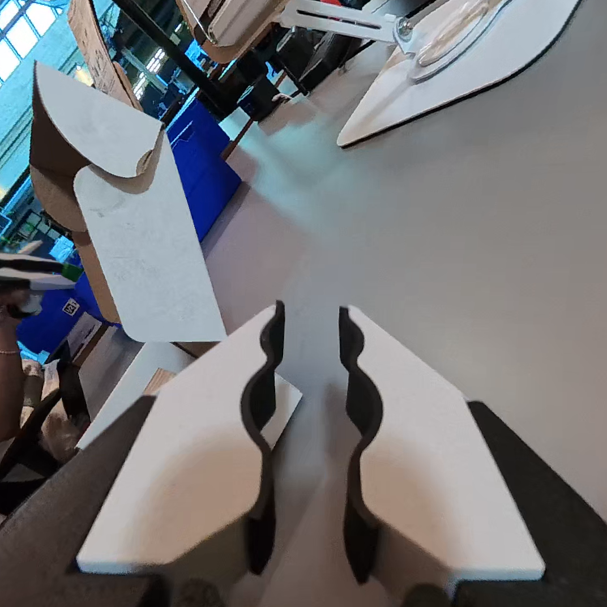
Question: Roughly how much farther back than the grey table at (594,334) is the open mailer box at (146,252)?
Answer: about 6.1 cm

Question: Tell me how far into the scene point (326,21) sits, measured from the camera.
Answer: about 41.2 cm

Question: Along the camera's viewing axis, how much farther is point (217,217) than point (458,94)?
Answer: about 36.6 cm

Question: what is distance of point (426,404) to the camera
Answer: about 9.0 cm

